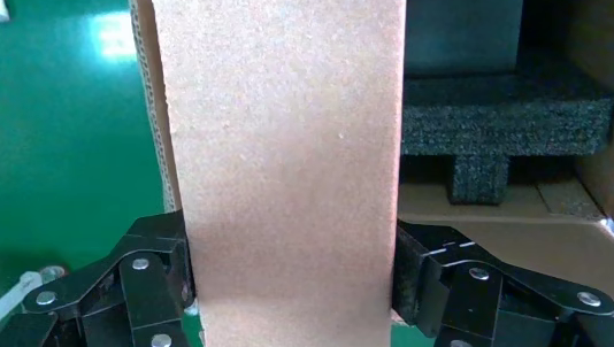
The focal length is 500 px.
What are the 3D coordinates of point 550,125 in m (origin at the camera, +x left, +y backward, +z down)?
(-0.169, -0.376, -0.033)

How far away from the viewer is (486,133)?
387mm

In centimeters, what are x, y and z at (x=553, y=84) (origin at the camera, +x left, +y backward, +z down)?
(-18.4, -40.6, -6.7)

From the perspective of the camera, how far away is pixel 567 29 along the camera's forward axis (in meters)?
0.460

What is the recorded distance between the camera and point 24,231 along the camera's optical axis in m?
1.779

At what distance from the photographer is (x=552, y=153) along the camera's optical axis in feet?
1.259

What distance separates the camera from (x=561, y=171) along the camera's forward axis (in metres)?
0.463

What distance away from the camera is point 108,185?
5.313ft

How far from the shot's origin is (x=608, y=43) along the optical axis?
15.32 inches

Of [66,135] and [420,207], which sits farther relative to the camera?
[66,135]

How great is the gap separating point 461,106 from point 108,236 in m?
1.588

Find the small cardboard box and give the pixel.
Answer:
[284, 137]

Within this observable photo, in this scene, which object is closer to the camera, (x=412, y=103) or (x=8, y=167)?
(x=412, y=103)

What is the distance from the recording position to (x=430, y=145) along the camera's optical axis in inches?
15.71

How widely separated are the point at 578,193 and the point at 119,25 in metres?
1.282

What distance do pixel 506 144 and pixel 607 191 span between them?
0.079 metres

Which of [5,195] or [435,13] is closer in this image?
[435,13]

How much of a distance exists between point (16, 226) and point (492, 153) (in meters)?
1.870
